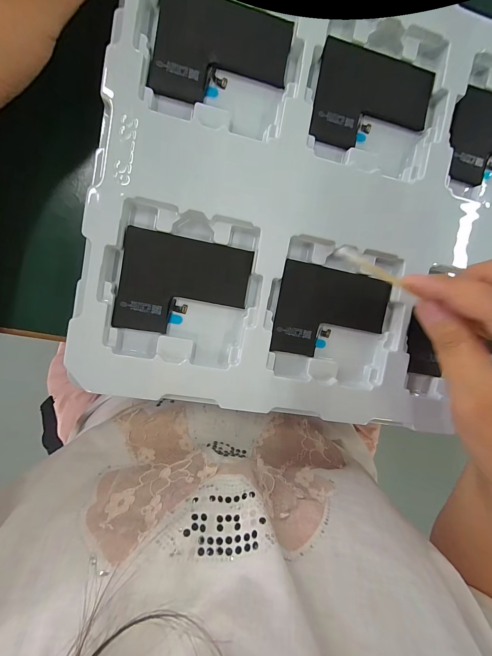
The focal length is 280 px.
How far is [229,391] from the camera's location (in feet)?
0.590

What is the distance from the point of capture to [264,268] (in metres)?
0.177

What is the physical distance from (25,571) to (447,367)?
0.733 feet

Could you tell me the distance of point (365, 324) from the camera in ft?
0.654

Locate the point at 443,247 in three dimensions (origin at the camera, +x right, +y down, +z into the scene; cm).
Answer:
(13.0, -5.3, 18.8)

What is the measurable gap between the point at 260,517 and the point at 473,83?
31.5 cm

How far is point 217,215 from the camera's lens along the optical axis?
17.0 centimetres

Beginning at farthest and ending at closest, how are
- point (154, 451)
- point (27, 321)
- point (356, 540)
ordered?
point (154, 451) > point (27, 321) > point (356, 540)

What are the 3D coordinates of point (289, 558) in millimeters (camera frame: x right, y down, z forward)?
(22, 116, 143)

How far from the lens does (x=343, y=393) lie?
0.194 metres

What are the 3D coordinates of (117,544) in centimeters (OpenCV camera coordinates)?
(-6.0, 10.2, 13.3)

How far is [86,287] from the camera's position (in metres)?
0.163

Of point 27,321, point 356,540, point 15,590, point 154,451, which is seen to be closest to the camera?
point 15,590

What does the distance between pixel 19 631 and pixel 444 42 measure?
0.375m

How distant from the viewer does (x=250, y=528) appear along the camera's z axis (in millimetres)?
147

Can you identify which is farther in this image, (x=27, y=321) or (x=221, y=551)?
(x=27, y=321)

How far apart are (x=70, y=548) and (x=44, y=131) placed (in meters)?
0.223

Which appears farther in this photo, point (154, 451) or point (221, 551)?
point (154, 451)

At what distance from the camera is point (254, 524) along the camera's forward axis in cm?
14.7

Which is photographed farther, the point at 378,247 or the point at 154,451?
the point at 154,451

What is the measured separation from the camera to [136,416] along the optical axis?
0.713 feet

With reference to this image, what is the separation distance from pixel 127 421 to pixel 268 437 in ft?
0.368

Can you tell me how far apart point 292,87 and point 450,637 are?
29.5 centimetres
